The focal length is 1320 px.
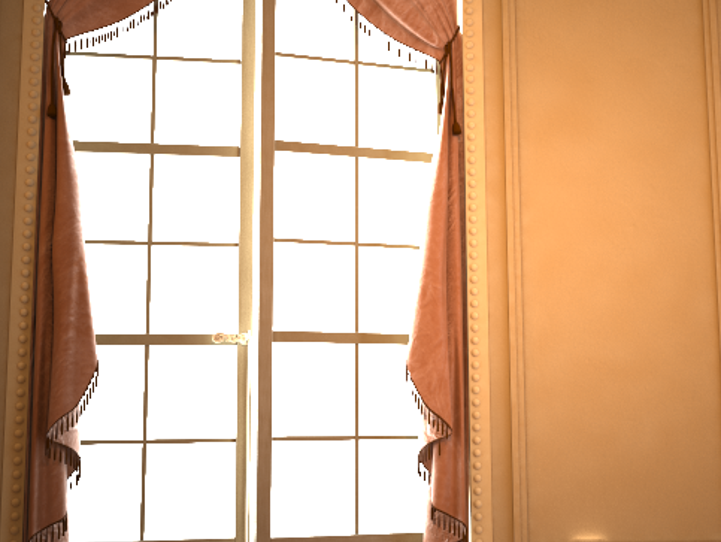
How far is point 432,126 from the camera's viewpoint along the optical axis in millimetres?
4528

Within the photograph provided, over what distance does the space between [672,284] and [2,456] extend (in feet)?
6.74

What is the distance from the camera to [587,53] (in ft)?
14.0

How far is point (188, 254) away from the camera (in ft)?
14.3

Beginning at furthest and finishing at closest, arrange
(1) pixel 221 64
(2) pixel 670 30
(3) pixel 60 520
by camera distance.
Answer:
(1) pixel 221 64 → (2) pixel 670 30 → (3) pixel 60 520

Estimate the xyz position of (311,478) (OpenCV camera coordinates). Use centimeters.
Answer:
(-15, 65, 422)

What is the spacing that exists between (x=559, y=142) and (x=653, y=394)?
86 cm

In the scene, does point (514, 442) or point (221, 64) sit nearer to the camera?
point (514, 442)

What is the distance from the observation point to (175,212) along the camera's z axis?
4.38 meters

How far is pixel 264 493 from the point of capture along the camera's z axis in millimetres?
4149

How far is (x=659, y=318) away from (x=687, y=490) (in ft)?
1.75

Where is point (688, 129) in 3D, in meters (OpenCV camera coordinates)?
(1.05, -0.45, 4.14)

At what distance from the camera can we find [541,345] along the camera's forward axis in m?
4.14

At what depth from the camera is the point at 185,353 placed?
14.1 feet

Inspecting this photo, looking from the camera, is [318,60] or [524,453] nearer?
[524,453]

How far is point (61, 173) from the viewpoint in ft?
13.1

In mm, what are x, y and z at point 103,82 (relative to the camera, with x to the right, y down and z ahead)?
(-829, -614, 4420)

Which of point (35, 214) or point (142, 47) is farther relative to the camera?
point (142, 47)

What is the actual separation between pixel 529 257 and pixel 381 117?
0.73 m

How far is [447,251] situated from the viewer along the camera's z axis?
13.7ft

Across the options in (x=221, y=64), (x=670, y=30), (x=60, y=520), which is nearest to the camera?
(x=60, y=520)

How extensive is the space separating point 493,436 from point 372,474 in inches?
16.9

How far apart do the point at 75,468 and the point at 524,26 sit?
77.1 inches
